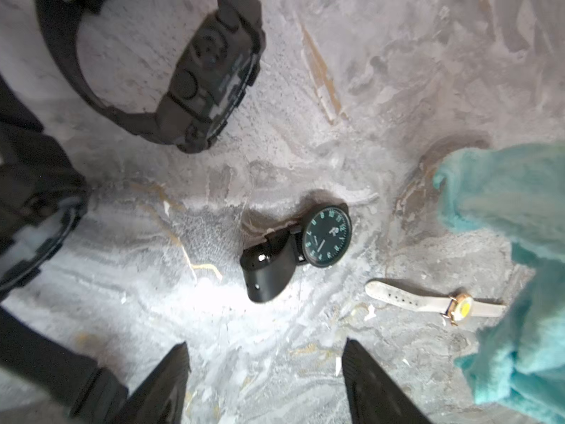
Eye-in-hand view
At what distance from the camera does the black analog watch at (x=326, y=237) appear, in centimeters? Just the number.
15.7

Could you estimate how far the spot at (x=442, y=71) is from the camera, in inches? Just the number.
6.9

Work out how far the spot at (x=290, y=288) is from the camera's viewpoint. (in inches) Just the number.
6.5

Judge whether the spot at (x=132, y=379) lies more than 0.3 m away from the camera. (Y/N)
N

